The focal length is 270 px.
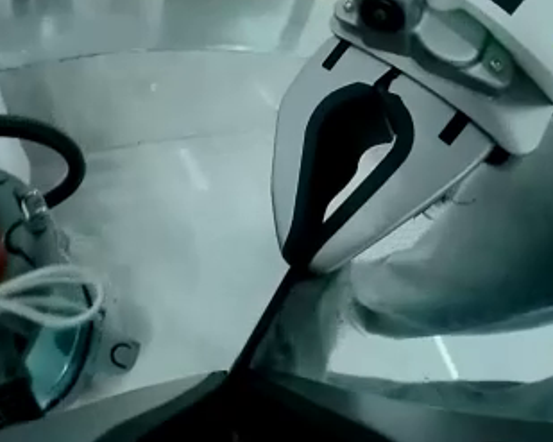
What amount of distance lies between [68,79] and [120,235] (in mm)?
408

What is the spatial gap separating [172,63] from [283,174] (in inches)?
27.01

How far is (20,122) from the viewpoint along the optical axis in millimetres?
298

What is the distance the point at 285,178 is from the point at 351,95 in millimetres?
51

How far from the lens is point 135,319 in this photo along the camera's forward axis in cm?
49.0

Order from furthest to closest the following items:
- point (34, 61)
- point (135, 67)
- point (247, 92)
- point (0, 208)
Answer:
point (247, 92) > point (135, 67) > point (34, 61) > point (0, 208)

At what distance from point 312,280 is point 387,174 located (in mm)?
63

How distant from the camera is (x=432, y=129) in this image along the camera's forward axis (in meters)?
0.108

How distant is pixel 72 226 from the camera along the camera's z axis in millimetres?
544

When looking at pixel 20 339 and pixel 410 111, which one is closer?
pixel 410 111

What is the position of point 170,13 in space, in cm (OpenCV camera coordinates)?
(-23.4, -51.4, 54.5)

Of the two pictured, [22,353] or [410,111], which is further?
[22,353]

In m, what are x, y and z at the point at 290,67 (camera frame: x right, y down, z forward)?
(0.060, -0.516, 0.864)

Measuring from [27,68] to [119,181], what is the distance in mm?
368

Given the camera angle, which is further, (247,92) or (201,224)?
(247,92)

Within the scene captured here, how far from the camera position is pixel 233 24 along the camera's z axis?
0.650 m

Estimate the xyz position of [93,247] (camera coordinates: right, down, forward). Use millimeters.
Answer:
(-421, 58, 538)

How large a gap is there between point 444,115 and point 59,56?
29.30 inches

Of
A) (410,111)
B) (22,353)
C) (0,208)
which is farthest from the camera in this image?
(0,208)

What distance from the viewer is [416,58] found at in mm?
102

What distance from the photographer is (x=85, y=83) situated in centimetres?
52.8

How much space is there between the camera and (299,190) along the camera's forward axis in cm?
13.8

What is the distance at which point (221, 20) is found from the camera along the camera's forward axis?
625 millimetres
